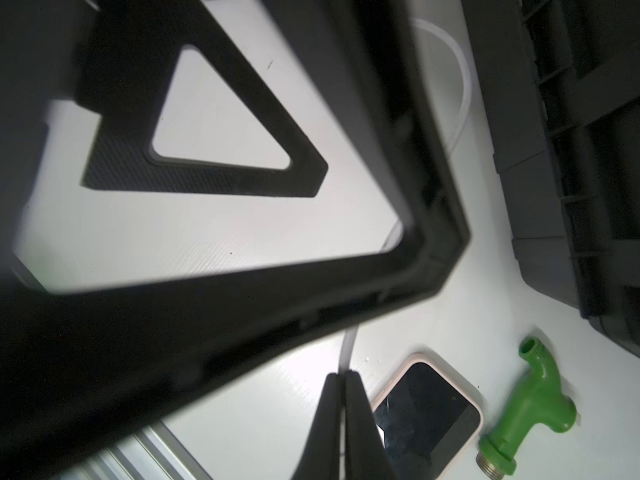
pixel (271, 430) vs pixel (497, 319) closest	Pixel (497, 319).
pixel (433, 450) vs pixel (633, 149) closest	Pixel (633, 149).
camera range to pixel (570, 357)	21.0 centimeters.
pixel (604, 460) camera distance	20.4 centimeters.
pixel (560, 447) distance to camera	21.1 centimeters.
pixel (633, 149) to pixel (570, 357) dist	18.4 centimeters.
pixel (433, 450) to pixel (604, 460) dist	13.6 centimeters.
